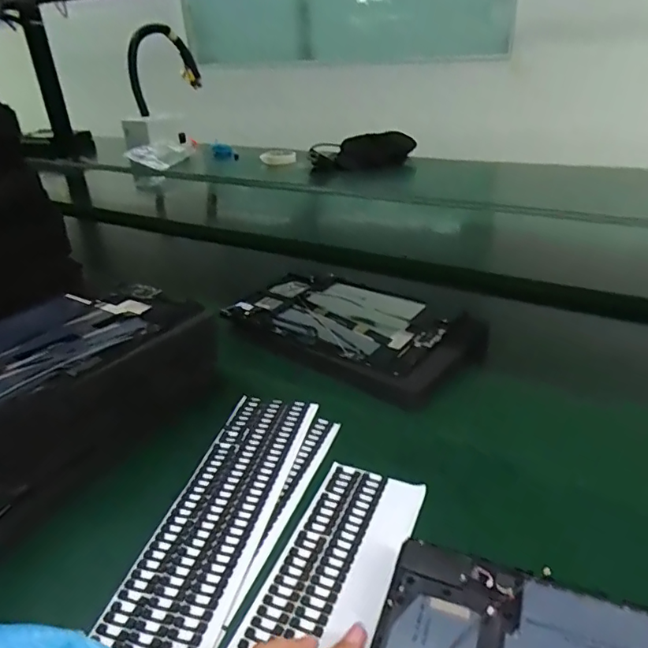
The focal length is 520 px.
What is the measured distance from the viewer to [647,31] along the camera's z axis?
1.850 m

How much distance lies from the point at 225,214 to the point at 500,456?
5.417 ft

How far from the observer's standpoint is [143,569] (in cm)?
32.4

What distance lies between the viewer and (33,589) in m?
0.372

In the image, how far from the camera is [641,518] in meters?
0.358

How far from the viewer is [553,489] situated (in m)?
0.384

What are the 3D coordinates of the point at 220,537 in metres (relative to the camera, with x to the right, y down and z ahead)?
(-0.068, 0.141, 0.343)

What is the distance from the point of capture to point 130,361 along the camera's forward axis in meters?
0.393

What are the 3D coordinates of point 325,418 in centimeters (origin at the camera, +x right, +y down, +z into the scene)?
(0.2, 8.1, 44.7)

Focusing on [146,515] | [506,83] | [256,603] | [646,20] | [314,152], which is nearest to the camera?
[256,603]

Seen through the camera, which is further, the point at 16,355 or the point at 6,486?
the point at 16,355

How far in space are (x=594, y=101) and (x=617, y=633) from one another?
2366 millimetres

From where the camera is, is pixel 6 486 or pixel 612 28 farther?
pixel 612 28

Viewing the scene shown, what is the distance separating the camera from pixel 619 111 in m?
2.020

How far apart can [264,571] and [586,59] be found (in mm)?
2442

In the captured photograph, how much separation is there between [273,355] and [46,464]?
232 mm

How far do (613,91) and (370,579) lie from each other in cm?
230.8

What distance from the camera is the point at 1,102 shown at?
469 mm

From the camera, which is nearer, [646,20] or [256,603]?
[256,603]

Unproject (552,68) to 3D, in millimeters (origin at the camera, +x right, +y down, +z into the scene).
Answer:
(961, -1074, 2191)

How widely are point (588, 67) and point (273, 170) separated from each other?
1.539 meters

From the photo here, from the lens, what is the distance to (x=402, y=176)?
4.694ft

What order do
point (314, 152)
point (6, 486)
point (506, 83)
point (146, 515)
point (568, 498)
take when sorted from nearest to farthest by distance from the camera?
1. point (6, 486)
2. point (568, 498)
3. point (146, 515)
4. point (314, 152)
5. point (506, 83)
